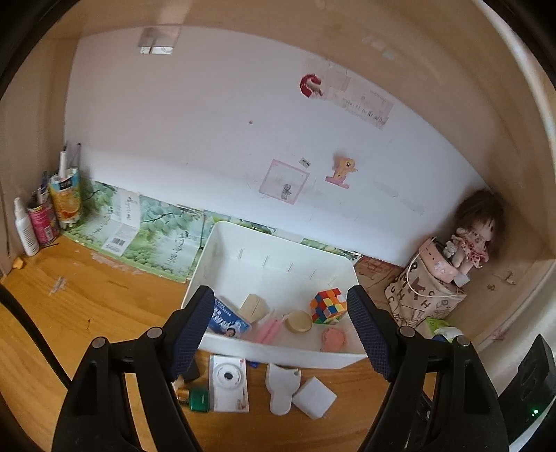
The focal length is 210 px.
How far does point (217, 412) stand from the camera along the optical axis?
0.213 metres

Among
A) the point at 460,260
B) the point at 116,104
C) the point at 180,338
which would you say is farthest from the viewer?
the point at 460,260

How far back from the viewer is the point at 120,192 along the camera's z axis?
371mm

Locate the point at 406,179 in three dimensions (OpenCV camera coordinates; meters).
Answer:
(0.265, -0.110, 0.377)

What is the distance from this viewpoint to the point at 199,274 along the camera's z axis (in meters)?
0.335

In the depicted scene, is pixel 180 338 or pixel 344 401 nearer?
pixel 180 338

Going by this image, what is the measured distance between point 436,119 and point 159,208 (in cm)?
60.1

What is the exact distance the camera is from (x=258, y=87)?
28.2 cm

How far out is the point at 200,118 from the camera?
1.008 ft

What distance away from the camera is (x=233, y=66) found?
25.8cm

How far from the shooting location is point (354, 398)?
287 mm

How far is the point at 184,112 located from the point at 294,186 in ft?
0.795

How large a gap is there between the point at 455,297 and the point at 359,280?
0.283m

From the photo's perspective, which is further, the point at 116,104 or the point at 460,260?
the point at 460,260

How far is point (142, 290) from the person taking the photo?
32.3 cm

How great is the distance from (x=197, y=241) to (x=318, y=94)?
0.383m

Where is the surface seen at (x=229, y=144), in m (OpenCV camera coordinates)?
(-0.084, -0.151, 0.338)
